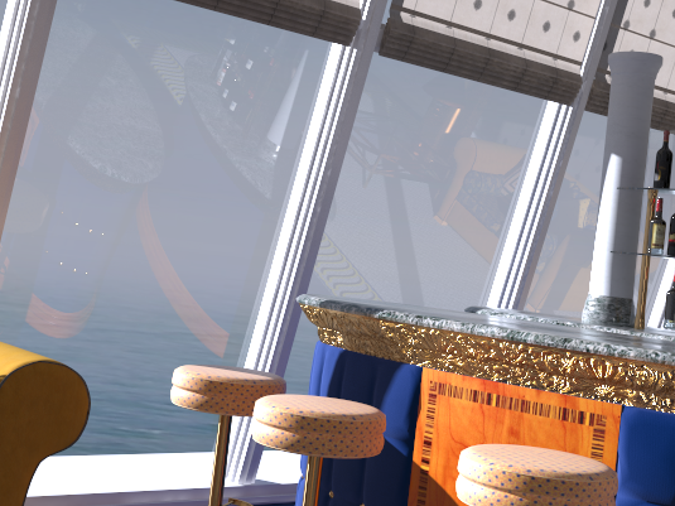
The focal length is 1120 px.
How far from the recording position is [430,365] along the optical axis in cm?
357

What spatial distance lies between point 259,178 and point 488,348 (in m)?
22.9

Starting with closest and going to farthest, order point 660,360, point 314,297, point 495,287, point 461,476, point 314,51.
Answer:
point 461,476
point 660,360
point 314,297
point 495,287
point 314,51

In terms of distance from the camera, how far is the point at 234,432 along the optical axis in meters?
5.40

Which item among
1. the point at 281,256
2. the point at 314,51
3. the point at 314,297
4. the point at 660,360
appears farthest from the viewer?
the point at 314,51

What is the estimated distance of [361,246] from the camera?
88.8 feet

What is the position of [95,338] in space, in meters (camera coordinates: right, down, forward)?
(-5.40, 1.90, 25.25)

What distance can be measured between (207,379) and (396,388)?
0.62 meters

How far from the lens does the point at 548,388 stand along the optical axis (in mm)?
3268

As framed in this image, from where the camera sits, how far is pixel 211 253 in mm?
25791

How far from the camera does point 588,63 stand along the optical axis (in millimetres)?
5872

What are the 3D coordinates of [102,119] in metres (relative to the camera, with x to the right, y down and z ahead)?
(-5.21, -2.97, 24.83)

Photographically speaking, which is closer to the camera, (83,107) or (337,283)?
(83,107)

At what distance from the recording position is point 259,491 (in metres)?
5.42

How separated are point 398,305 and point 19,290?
21.5 m

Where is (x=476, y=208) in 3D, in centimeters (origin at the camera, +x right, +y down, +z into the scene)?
(346, -110, 2783)

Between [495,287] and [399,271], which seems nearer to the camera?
[495,287]

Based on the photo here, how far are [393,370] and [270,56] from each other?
23192mm

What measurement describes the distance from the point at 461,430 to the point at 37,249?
22051 mm

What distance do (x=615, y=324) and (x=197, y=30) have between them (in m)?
22.3

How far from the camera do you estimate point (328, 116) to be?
5.07m

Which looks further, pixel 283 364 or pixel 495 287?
pixel 495 287

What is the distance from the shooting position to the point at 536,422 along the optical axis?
328 centimetres
